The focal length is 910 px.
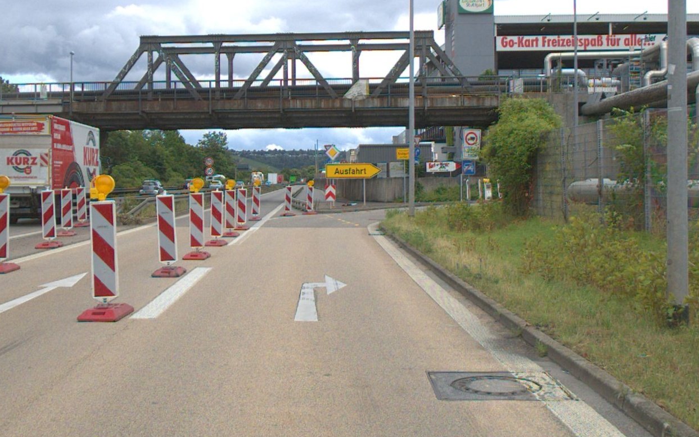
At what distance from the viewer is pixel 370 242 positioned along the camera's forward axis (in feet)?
77.4

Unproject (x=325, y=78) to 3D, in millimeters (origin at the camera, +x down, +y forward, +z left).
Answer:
(-9640, 65326, 1716)

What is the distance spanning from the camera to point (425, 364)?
7.86 metres

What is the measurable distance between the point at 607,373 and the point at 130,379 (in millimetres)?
3639

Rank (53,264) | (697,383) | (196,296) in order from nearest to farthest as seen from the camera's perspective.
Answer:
(697,383) → (196,296) → (53,264)

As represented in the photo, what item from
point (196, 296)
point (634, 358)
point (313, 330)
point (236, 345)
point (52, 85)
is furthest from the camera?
point (52, 85)

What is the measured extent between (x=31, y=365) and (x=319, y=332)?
3.02 meters

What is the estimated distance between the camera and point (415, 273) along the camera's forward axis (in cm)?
1574

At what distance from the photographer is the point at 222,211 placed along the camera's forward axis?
22022 mm

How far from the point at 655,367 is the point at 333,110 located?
58251mm

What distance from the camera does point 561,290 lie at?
450 inches

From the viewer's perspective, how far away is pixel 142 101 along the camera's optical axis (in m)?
69.9

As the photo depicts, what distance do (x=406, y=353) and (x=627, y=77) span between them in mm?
58002

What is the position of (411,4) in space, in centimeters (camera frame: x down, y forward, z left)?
(-684, 3029, -209)

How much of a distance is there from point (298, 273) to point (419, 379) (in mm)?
8372

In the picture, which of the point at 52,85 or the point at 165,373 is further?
the point at 52,85

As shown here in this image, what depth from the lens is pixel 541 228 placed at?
23174 mm

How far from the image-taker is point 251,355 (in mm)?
8091

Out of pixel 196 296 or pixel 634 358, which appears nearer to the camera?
pixel 634 358

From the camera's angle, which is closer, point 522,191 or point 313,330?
point 313,330

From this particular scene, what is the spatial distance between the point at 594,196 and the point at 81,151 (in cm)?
1970

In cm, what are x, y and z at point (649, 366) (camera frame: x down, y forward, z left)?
(104, 682, -221)

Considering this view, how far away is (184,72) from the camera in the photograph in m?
71.3
